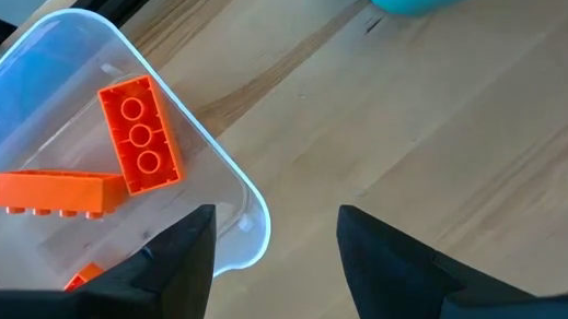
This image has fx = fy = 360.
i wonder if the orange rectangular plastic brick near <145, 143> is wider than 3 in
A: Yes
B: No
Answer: B
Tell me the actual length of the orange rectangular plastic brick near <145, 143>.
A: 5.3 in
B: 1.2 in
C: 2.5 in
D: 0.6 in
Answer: C
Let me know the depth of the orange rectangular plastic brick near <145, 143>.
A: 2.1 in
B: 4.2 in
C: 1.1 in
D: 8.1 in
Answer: D
